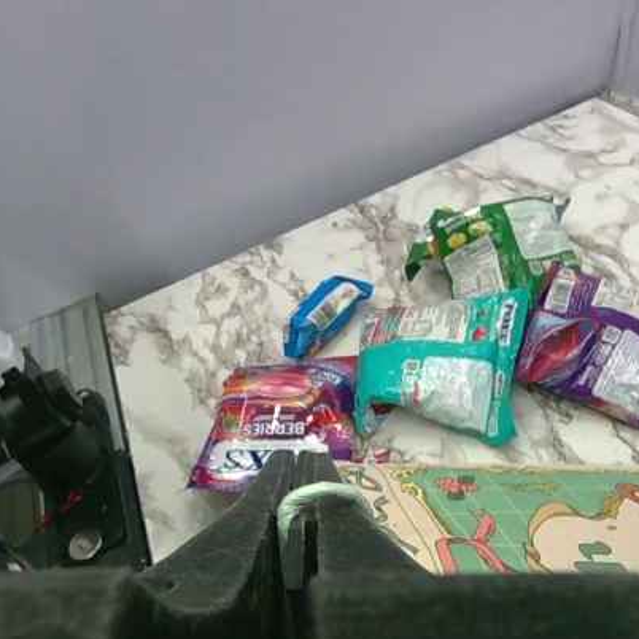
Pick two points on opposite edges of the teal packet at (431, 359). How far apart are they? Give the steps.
Real size ≈ 13.1 cm
Endpoints: (361, 353), (514, 366)
Apparent size = sqrt((514 - 361)^2 + (366 - 353)^2) = 154 px
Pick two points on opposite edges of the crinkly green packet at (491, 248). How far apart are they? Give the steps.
Real size ≈ 15.0 cm
Endpoints: (410, 248), (571, 248)
Apparent size = 571 - 410 = 161 px
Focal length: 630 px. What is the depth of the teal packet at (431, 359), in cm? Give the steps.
Distance from the camera = focal length * real size / apparent size = 630 * 13.1 / 154 = 53.6 cm
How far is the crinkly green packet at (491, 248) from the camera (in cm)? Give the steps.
Distance from the camera = focal length * real size / apparent size = 630 * 15.0 / 161 = 58.7 cm
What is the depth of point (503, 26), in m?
0.75
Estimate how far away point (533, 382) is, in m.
0.49
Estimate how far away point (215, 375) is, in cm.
64.3
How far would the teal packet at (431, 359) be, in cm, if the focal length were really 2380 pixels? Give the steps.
Distance from the camera = focal length * real size / apparent size = 2380 * 13.1 / 154 = 202.5 cm
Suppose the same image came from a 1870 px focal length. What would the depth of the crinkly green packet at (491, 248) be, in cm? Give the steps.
Distance from the camera = focal length * real size / apparent size = 1870 * 15.0 / 161 = 174.2 cm
